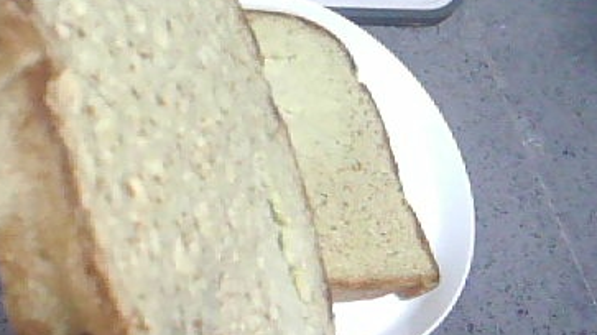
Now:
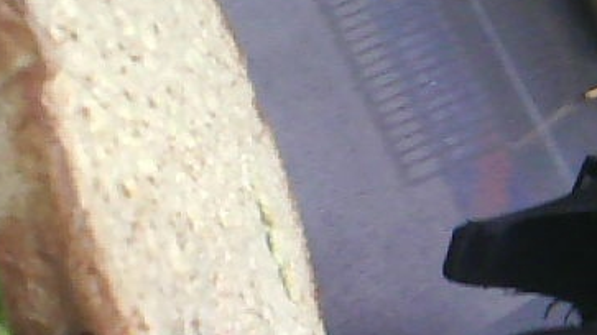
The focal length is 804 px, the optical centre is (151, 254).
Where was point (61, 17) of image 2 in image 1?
moved
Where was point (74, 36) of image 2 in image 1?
moved
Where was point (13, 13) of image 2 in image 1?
moved
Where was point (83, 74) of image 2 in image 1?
moved
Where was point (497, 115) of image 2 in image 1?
out of view
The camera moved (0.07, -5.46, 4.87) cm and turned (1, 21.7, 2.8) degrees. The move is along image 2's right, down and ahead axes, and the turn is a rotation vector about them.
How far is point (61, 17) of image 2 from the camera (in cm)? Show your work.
Same point in image 1: it moved, so can't triangulate
Estimated depth ≈ 11.5 cm
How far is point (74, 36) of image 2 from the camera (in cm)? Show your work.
Same point in image 1: it moved, so can't triangulate
Estimated depth ≈ 11.7 cm
